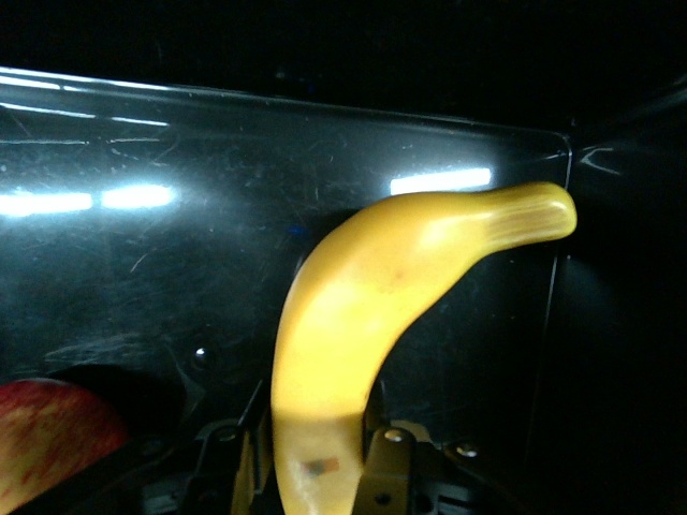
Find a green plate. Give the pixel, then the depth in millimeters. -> I'd need a view that shows the green plate, and this one doesn't.
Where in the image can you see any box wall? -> <216, 141>
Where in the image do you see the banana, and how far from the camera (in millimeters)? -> <376, 291>, 123mm
